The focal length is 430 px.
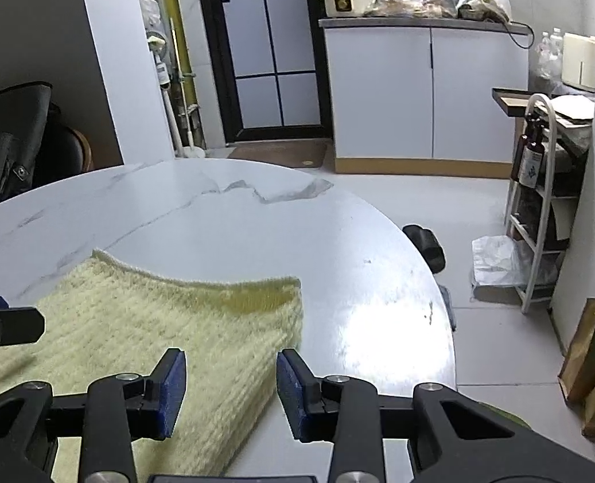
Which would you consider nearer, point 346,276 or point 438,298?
point 438,298

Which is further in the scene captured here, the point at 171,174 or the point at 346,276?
the point at 171,174

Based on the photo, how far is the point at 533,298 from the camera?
1.201 meters

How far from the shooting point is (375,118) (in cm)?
195.0

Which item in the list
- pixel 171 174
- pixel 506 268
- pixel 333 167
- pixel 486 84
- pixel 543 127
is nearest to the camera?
pixel 171 174

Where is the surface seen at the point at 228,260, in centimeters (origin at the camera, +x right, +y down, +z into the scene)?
(-4.9, 1.3, 30.0)

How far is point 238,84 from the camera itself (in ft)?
8.184

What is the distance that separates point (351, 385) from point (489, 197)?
196.4 centimetres

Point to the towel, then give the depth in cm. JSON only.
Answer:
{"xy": [147, 334], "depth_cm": 21.7}

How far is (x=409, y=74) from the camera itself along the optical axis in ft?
5.919

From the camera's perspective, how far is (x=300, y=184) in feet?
1.322

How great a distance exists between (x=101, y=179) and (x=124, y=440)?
474mm

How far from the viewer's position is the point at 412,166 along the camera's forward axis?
6.713ft

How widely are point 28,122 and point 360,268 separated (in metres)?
0.748

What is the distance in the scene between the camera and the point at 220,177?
438mm

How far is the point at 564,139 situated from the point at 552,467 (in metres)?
1.168

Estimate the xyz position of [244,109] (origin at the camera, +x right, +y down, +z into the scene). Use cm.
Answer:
(-32.1, -83.7, 259.0)

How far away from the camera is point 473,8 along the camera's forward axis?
1.630 meters
